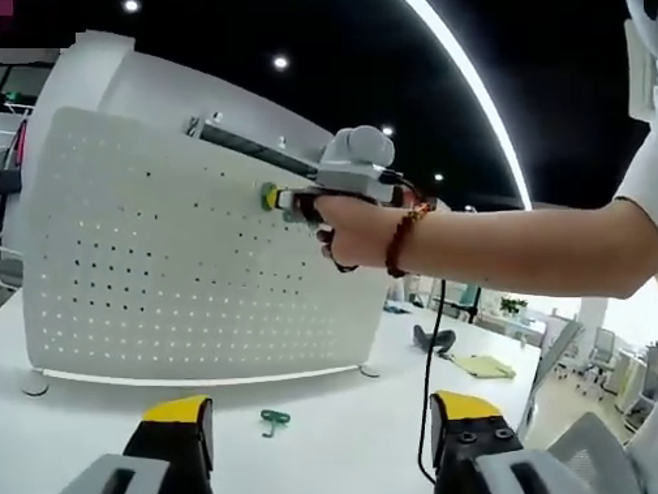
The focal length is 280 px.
the surface at (x=279, y=147) ↔ the surface at (x=134, y=348) distance: 246.7 centimetres
the surface at (x=134, y=348)/the surface at (x=503, y=101) farther from lens: the surface at (x=503, y=101)
the surface at (x=280, y=433) to the surface at (x=278, y=269) straight line: 25.9 centimetres
the surface at (x=279, y=147) observed depth: 250.4 centimetres
